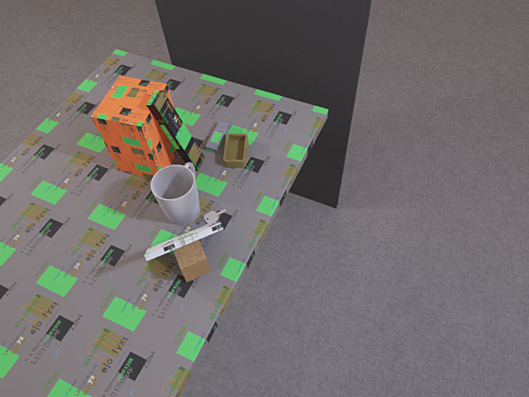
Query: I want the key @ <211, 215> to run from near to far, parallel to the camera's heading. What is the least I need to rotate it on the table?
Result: approx. 63 degrees
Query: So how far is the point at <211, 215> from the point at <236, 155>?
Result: approx. 16.3 centimeters
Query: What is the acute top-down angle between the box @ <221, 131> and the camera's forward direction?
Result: approx. 23 degrees
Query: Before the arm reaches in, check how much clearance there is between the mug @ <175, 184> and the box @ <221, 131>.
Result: approx. 9.7 centimeters
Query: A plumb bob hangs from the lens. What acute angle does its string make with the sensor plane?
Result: approx. 55 degrees
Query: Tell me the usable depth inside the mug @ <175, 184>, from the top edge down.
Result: approx. 9.3 centimeters
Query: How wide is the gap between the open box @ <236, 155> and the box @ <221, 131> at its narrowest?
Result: approx. 1.0 centimeters
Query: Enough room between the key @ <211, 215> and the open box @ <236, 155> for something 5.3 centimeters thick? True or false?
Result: true
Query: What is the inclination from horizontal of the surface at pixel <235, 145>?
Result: approx. 0 degrees
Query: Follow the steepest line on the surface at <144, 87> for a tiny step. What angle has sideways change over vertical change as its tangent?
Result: approx. 90 degrees
